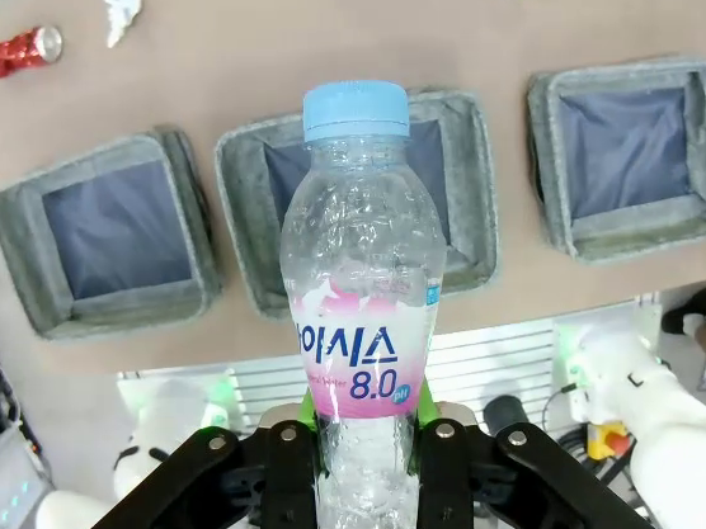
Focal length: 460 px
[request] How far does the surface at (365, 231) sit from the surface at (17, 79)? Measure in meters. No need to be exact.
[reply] 0.66
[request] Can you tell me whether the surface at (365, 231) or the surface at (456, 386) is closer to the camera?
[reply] surface at (365, 231)
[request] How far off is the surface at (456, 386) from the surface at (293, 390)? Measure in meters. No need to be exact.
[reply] 0.29
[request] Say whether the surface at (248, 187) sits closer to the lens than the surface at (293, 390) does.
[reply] Yes
